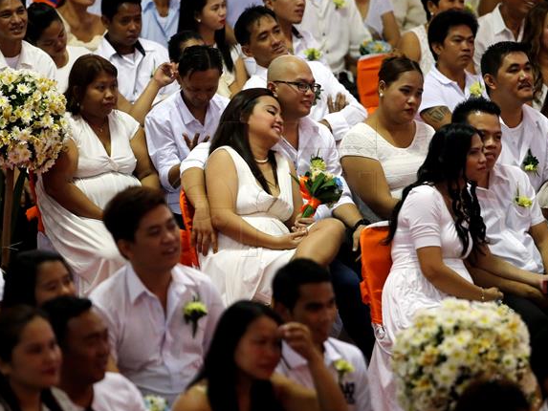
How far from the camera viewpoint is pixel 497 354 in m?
7.89

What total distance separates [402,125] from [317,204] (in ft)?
3.48

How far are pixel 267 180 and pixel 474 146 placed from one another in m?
0.99

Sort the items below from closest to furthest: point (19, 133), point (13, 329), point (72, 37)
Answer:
point (13, 329) → point (19, 133) → point (72, 37)

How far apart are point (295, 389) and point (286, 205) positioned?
2910 mm

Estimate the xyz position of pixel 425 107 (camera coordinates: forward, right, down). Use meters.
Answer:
(13.12, 0.76, -0.50)

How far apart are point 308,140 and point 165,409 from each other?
149 inches

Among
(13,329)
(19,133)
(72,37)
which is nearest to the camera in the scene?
(13,329)

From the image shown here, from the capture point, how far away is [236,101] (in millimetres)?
10833

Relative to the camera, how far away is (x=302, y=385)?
7.93m

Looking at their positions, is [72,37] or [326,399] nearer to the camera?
[326,399]

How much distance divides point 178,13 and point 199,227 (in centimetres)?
502

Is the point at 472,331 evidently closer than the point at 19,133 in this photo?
Yes

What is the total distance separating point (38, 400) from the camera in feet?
24.2

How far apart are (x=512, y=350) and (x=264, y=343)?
0.88m

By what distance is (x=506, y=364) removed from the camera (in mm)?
7871

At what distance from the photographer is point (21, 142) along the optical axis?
10404 millimetres

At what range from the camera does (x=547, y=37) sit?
47.5 feet

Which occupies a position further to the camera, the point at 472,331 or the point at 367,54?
the point at 367,54

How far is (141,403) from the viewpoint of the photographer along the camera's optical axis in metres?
7.80

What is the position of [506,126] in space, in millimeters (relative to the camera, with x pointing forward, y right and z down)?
(12632, 1132, -384)

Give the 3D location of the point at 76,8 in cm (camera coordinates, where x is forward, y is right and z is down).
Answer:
(1441, -110, -110)

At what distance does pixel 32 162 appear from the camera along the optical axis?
1059 centimetres
